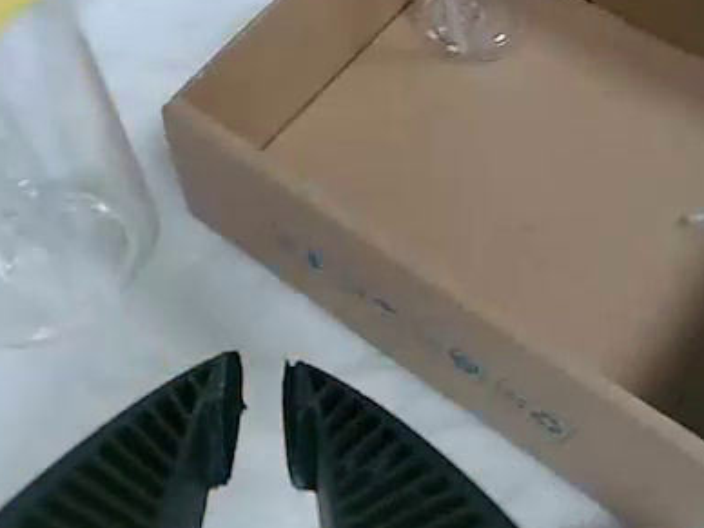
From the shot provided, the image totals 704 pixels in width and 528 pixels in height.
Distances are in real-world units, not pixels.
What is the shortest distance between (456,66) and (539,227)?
0.220 ft

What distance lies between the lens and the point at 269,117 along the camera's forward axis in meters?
0.255

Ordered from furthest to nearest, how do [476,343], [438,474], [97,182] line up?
[97,182]
[476,343]
[438,474]

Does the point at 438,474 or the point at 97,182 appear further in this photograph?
the point at 97,182

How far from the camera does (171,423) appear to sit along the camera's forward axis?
4.66 inches

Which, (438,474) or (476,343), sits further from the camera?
(476,343)

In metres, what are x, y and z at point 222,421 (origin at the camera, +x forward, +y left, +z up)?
(0.129, 0.021, -0.025)

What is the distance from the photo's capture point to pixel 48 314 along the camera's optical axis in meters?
0.231

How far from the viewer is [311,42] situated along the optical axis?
25.4cm

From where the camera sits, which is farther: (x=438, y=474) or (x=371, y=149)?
(x=371, y=149)

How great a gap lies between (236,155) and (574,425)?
9.9 cm

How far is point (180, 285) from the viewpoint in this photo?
9.35 inches

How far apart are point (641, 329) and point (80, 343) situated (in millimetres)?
158

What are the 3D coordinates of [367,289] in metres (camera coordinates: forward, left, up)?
(0.202, -0.004, -0.006)

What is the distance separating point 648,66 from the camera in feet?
0.932

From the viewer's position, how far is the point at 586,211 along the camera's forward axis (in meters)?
0.255

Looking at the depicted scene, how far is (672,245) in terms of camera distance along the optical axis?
250 millimetres

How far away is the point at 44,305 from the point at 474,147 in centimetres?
14.1

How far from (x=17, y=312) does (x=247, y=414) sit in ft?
0.244

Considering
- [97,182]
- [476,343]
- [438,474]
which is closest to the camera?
[438,474]

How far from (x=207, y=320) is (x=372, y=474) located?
132mm

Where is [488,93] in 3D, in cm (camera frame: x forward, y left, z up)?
(27.6, -4.5, 5.7)

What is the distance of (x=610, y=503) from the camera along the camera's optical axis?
8.04 inches
